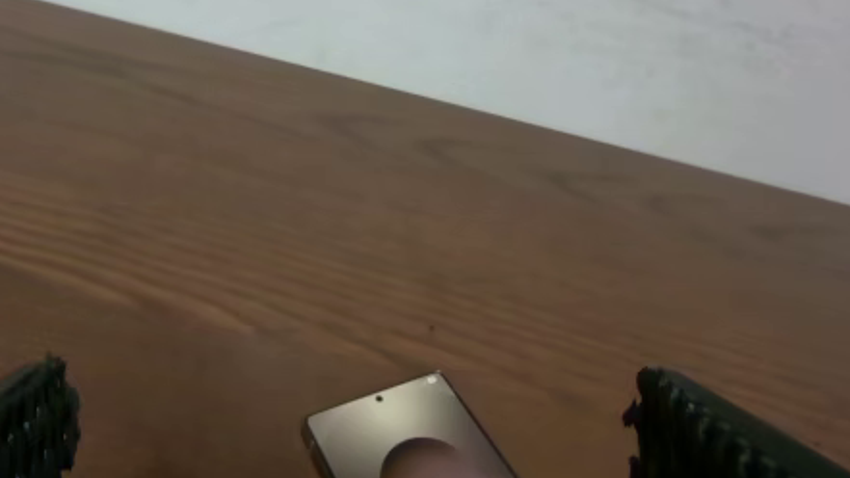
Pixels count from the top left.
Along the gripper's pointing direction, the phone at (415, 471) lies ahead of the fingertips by 0.112 m.
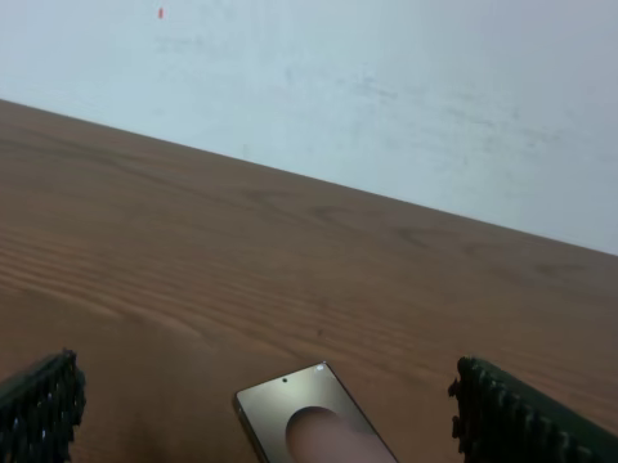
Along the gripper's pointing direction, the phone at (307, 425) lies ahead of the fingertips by 0.113 m.
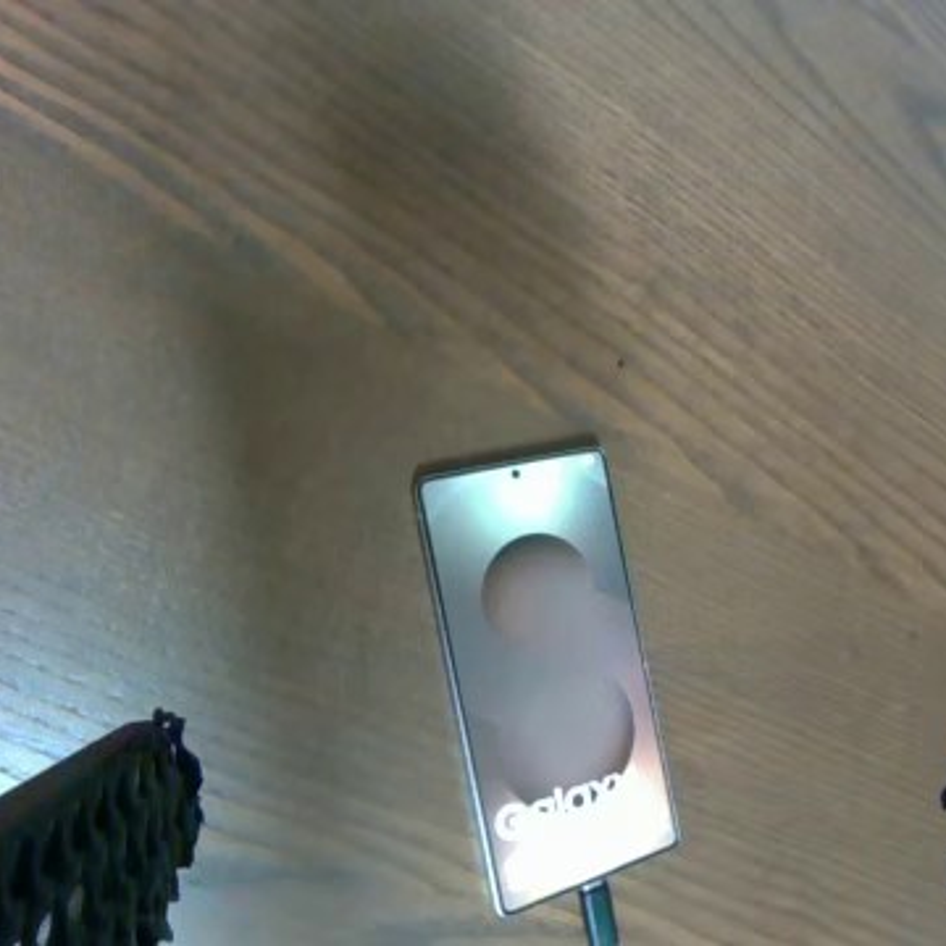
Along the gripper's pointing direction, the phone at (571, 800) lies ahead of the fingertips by 0.164 m.
